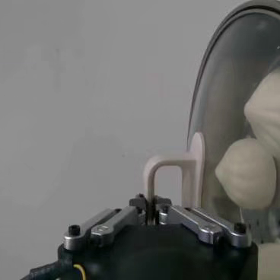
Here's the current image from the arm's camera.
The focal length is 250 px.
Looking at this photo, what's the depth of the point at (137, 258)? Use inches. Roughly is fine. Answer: 5 inches
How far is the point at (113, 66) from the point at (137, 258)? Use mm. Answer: 444 millimetres
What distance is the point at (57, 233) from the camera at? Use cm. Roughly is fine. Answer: 59 centimetres
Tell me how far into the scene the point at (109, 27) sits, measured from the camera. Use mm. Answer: 508 millimetres
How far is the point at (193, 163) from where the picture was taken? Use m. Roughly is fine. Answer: 0.24 metres
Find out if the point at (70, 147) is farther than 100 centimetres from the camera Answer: no
